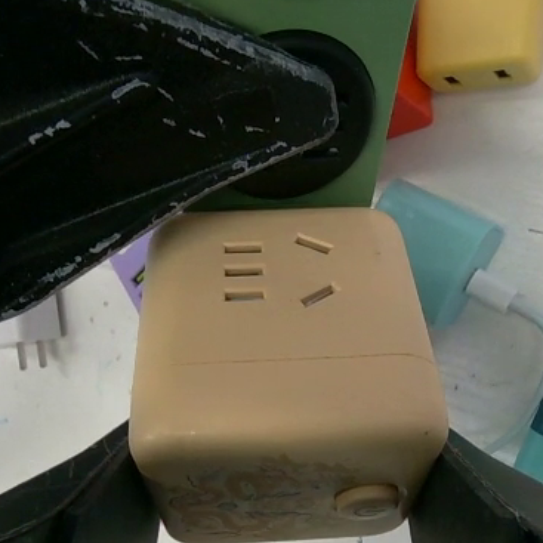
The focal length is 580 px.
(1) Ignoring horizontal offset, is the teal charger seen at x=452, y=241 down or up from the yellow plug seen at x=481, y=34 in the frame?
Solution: Down.
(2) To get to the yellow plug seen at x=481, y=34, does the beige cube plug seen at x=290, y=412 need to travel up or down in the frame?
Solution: Up.
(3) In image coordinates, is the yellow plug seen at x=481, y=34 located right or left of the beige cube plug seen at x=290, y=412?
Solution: Right.
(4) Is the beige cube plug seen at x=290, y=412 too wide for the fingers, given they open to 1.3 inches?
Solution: Yes.
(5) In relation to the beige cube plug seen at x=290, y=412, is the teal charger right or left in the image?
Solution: Right.
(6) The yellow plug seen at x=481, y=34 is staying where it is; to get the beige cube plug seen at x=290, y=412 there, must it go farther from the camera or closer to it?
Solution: Farther.
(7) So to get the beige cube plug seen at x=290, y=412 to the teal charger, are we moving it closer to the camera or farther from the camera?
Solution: Farther.
